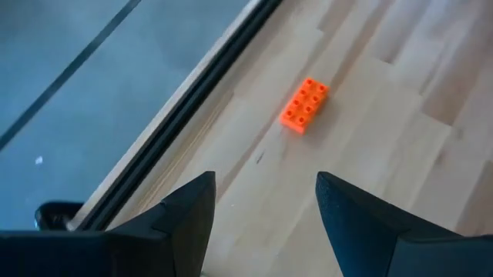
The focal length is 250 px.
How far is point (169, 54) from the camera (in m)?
1.451
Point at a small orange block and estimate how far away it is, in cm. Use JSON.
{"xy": [302, 108], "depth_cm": 29.7}
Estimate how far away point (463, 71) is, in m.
0.306
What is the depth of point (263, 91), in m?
0.332
